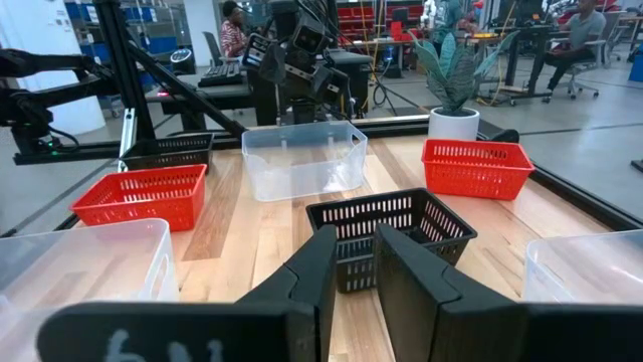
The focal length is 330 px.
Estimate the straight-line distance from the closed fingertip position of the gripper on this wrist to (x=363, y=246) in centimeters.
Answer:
28.3

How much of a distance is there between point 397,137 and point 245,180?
376 mm

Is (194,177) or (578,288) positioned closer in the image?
(578,288)

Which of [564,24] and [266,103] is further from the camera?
[564,24]

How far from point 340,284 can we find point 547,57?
4.073m

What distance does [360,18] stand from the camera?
3854mm

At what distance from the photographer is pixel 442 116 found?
641mm

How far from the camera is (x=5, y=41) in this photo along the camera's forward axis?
8.306ft

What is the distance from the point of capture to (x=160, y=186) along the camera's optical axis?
508 mm

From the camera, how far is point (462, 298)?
2.35 inches

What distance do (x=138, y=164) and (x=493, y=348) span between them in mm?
656

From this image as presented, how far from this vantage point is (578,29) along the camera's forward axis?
10.563 feet

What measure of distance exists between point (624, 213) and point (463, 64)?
346mm

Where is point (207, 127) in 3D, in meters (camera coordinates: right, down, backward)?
(-0.301, -0.146, -0.848)

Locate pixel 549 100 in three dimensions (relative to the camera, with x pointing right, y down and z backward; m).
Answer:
(2.552, -0.933, -3.627)

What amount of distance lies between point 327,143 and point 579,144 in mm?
2796

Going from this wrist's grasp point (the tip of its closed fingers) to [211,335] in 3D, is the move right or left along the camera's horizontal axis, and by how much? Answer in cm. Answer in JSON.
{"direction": "left", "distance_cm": 2.2}

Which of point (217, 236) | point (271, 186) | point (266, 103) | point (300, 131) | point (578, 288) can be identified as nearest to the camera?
point (578, 288)

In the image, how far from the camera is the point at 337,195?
51.0 centimetres

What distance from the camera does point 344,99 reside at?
637 millimetres

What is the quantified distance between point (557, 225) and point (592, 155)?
261.7cm

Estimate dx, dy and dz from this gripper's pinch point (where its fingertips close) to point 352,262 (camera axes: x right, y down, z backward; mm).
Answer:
(18, 58, -202)

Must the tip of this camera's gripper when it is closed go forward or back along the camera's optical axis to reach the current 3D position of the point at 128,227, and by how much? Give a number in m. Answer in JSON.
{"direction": "forward", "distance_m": 0.197}

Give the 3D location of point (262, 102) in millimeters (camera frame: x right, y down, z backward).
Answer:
(-197, -265, -1067)

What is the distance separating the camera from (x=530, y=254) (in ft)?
0.807

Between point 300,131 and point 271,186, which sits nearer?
point 271,186

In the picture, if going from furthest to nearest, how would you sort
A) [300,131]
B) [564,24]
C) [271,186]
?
[564,24] > [300,131] > [271,186]
